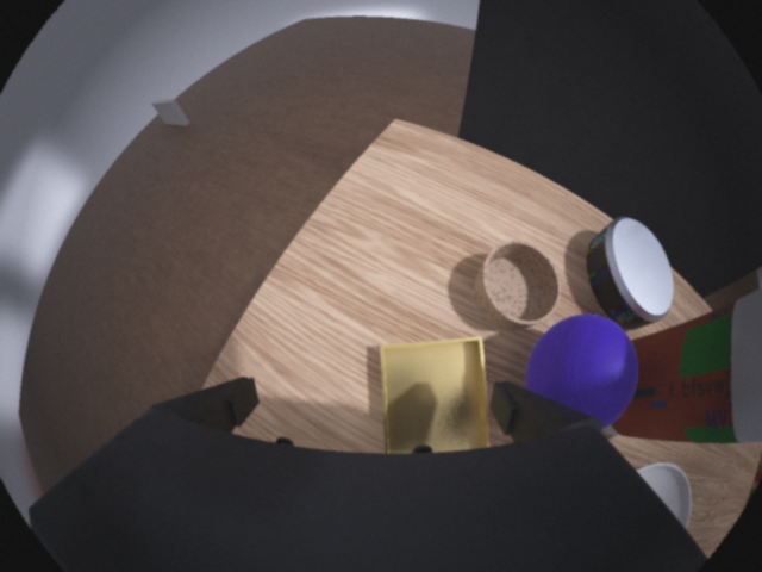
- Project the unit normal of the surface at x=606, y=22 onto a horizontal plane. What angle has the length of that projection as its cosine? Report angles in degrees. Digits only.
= 0
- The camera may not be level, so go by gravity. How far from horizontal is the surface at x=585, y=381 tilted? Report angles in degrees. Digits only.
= 37
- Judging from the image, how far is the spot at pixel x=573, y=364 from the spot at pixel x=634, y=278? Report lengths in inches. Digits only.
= 4
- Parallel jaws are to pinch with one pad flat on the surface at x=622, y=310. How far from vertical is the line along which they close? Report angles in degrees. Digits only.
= 90
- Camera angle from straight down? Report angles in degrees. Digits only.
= 20
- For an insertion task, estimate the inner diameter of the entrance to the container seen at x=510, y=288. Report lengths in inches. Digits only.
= 2
